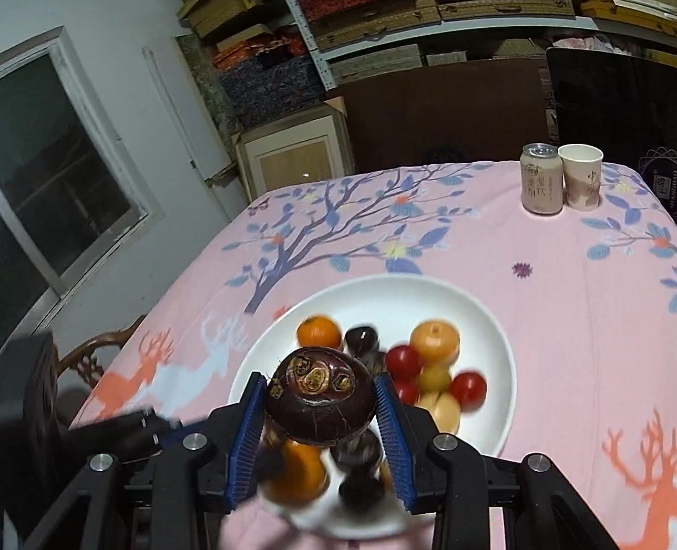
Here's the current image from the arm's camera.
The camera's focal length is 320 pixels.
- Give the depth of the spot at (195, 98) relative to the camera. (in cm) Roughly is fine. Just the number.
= 139
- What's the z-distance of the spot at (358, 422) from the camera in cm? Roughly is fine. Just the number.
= 10
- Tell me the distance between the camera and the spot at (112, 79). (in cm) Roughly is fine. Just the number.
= 101
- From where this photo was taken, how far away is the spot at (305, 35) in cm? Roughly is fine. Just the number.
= 113
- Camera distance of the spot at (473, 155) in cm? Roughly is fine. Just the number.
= 118
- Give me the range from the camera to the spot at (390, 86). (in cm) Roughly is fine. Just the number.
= 115
